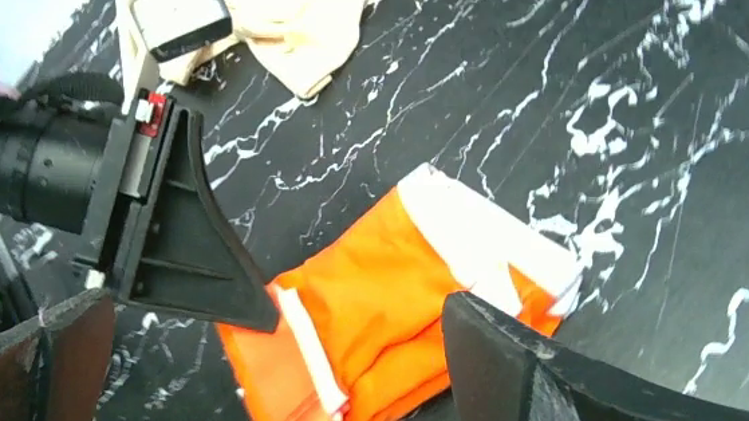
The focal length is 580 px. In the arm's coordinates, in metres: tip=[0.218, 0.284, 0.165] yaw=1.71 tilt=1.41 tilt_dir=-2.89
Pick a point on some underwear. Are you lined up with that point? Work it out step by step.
Underwear: at (335, 376)
Where the gripper would land if lowered straight down: (471, 407)
Gap right in the image ≈ -0.053 m
Gap up in the image ≈ 0.016 m
Image right, in the arm's axes = (cos(yaw), sin(yaw)) = (cos(1.71), sin(1.71)) = (-0.139, 0.990)
Image up, in the arm's axes = (-sin(yaw), cos(yaw)) = (-0.990, -0.139)
Move = gap right × image right + gap up × image up = -0.053 × (-0.139, 0.990) + 0.016 × (-0.990, -0.139) = (-0.008, -0.055) m
New position = tip + move = (0.218, 0.284) + (-0.008, -0.055) = (0.210, 0.229) m
Length of the move = √((-0.008)² + (-0.055)²) = 0.056 m
Lined up (within 0.02 m)? 0.056 ≥ 0.02, so no
